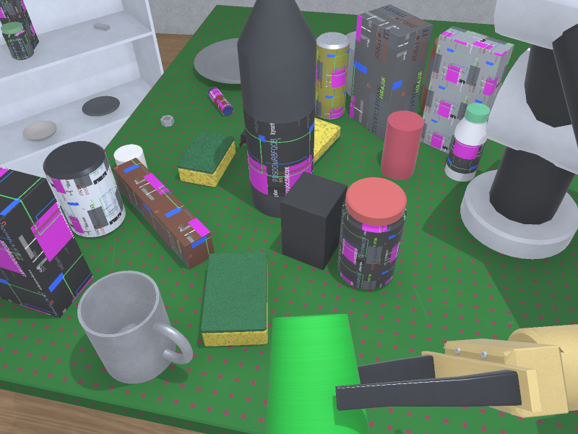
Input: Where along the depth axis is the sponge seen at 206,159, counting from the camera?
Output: 72.4 centimetres.
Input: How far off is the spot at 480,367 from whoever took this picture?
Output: 31.3 centimetres.
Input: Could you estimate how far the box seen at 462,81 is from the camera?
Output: 69.0 centimetres.
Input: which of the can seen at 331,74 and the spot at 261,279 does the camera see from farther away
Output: The can seen at 331,74.
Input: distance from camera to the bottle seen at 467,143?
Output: 68.1 centimetres.
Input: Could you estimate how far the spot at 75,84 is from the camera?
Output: 203.2 centimetres.
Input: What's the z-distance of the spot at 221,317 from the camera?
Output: 52.9 centimetres.
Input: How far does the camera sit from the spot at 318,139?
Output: 76.4 centimetres.
